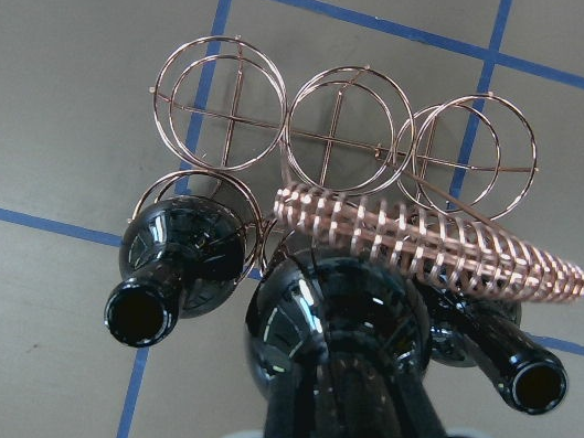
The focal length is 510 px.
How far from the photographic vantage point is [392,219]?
0.446ft

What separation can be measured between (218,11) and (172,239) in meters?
0.247

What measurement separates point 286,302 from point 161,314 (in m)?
0.050

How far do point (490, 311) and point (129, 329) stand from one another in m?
0.180

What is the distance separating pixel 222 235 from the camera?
0.289m

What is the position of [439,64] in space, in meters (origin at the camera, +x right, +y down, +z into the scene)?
(0.130, -0.136, 0.442)

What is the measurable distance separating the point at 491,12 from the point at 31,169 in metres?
0.421

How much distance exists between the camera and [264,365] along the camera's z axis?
197 millimetres

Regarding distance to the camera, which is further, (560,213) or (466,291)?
(560,213)

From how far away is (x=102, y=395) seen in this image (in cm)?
47.1

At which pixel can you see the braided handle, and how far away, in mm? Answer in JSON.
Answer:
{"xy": [437, 245], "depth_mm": 135}

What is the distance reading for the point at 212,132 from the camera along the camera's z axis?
1.455 feet

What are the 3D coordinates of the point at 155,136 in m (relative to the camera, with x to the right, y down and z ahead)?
(-0.118, -0.071, 0.444)

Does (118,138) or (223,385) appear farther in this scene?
(223,385)

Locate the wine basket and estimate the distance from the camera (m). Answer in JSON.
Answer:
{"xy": [329, 149], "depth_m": 0.445}

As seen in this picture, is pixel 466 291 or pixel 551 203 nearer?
pixel 466 291

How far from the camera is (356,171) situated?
450mm

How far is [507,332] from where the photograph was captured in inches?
9.27

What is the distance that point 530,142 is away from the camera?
45.2cm
